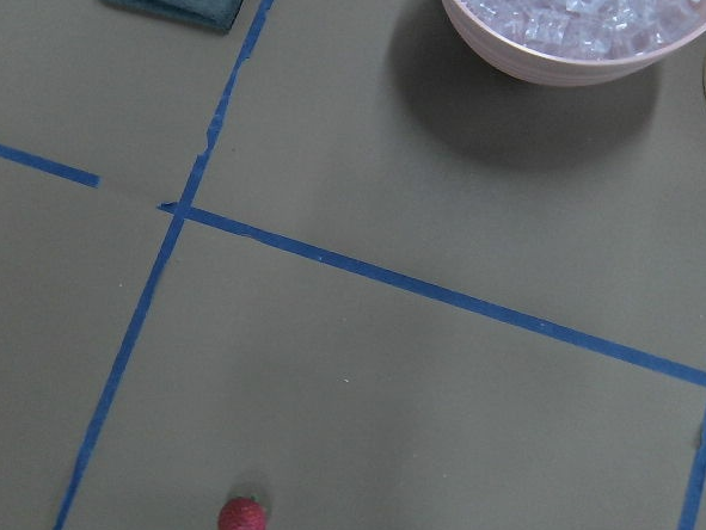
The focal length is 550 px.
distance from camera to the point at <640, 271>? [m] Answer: Roughly 0.39 m
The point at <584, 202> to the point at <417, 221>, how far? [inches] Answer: Roughly 5 in
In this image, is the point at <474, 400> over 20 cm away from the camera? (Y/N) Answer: Y
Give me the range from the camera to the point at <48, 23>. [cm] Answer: Roughly 45 cm
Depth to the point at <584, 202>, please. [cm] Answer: Roughly 40 cm
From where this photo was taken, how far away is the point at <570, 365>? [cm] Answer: Roughly 38 cm
